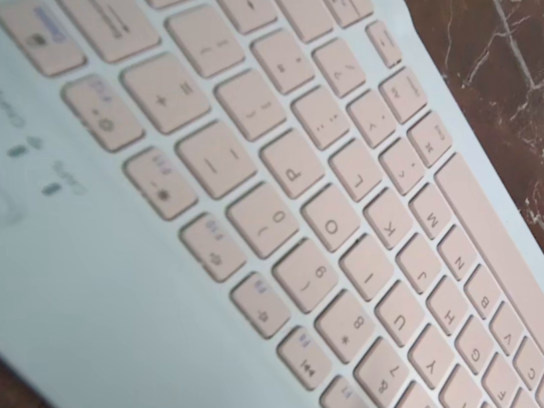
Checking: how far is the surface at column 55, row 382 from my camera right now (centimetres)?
9.9 cm.
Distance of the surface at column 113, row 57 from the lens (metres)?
0.118 m.
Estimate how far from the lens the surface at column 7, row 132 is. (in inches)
4.2 in.
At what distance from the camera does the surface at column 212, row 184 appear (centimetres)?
11.8 cm.
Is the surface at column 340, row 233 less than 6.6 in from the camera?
Yes.
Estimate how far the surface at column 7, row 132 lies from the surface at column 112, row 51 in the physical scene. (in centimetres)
2.7 cm.
